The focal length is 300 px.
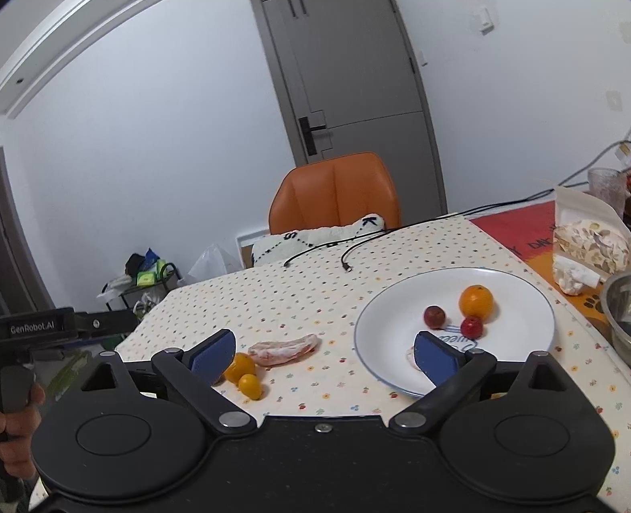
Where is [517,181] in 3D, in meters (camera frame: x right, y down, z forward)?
(0.795, -0.301, 0.964)

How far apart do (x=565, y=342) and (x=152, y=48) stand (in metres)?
2.324

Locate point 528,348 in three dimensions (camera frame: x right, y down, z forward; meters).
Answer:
(0.192, 0.083, 0.212)

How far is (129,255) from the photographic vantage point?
191.9 centimetres

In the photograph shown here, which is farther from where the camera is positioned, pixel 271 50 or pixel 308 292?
pixel 271 50

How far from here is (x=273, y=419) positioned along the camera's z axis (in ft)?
0.188

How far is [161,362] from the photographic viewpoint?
7.8 centimetres

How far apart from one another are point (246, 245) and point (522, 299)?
1714 millimetres

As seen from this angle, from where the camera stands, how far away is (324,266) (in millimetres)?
569

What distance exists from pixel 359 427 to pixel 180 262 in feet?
6.953

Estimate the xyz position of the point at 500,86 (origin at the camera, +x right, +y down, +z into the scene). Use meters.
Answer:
(0.697, -0.653, 0.847)

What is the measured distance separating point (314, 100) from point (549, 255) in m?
1.573

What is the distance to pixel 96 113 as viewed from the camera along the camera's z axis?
1.542 meters

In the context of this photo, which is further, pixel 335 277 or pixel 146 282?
pixel 146 282

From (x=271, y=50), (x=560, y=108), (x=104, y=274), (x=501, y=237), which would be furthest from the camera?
(x=104, y=274)

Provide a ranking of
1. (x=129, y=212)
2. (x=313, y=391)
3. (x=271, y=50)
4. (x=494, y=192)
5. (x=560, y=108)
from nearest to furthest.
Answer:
(x=313, y=391) < (x=560, y=108) < (x=494, y=192) < (x=271, y=50) < (x=129, y=212)

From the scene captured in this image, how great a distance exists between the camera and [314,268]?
1.873ft

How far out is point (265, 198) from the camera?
5.943 ft

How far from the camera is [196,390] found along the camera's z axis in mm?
66

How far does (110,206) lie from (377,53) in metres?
2.069

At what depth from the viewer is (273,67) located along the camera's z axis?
1.512 metres

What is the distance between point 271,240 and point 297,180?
0.240 metres

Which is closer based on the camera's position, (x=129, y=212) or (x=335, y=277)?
(x=335, y=277)
